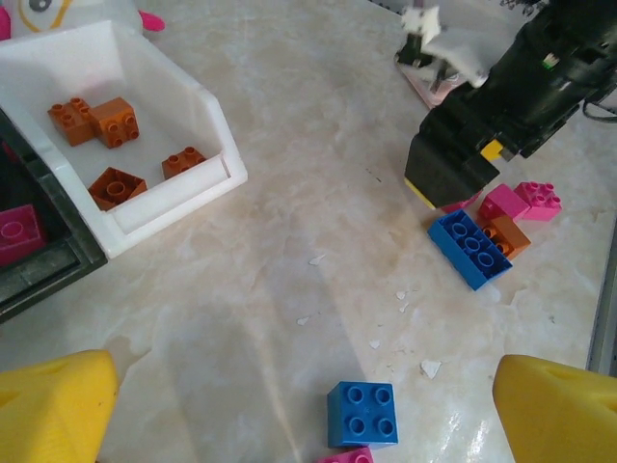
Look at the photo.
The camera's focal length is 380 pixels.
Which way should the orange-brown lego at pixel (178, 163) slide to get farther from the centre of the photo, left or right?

Left.

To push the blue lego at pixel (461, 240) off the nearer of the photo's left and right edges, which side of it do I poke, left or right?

Left.

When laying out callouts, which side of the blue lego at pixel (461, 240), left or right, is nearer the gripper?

Left.

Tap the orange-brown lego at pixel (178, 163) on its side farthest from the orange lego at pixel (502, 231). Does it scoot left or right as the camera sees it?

Right.

